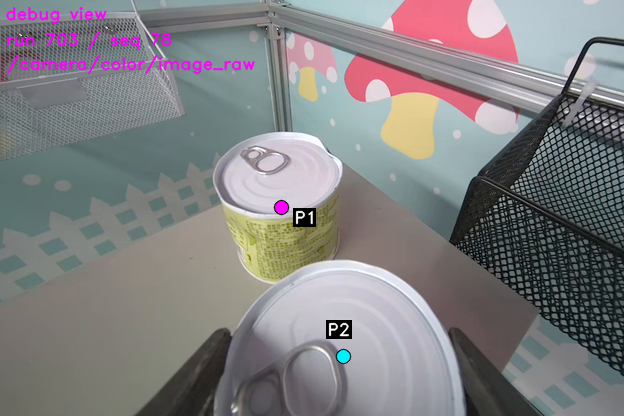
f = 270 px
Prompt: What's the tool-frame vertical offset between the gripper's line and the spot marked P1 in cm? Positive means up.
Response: +1.9

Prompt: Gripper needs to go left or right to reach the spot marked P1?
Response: left

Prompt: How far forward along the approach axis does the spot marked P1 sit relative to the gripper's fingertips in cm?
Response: 6.1

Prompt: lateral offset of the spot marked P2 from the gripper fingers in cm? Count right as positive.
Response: +0.3

